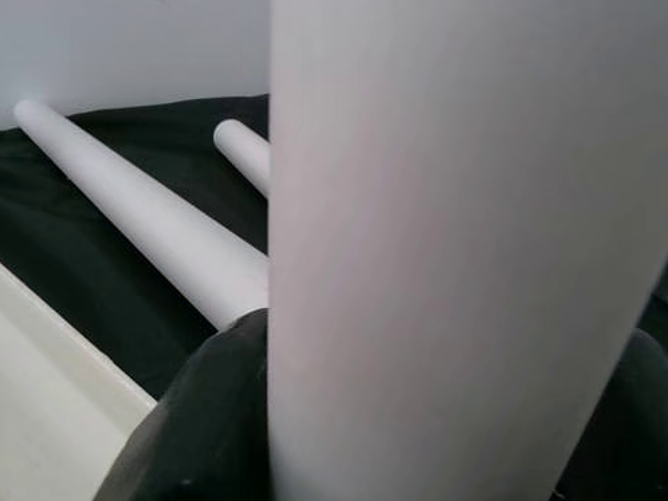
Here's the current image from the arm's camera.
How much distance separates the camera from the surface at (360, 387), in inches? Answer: Estimated at 2.1 in.
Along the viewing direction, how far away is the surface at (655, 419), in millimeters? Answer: Looks like 58 mm.
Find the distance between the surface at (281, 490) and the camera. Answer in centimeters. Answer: Looks like 6.5 cm.
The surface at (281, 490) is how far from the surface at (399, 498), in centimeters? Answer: 1.6 cm or so.
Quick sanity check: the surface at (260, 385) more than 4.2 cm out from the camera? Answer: yes
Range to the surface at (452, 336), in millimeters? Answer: Its depth is about 50 mm.
